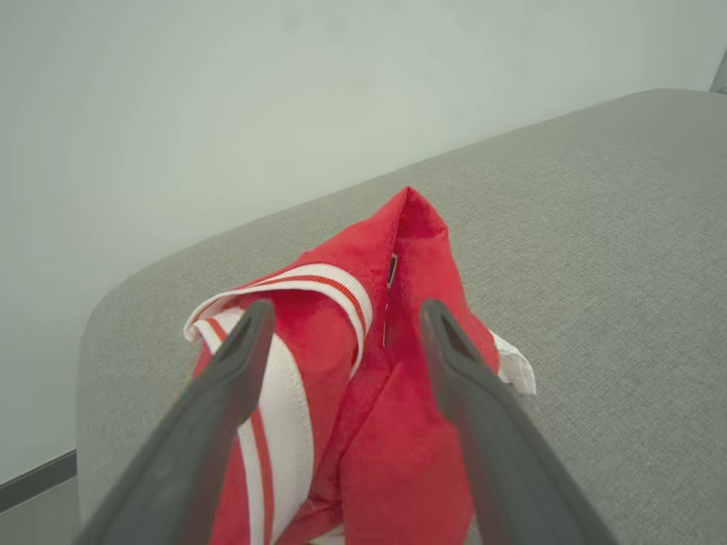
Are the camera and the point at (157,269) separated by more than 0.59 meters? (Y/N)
N.
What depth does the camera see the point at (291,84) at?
About 41.1 centimeters from the camera.
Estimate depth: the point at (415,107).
About 49.1 centimeters from the camera.
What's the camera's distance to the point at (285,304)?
12.0 centimeters, roughly.
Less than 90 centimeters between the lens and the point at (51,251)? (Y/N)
Y.
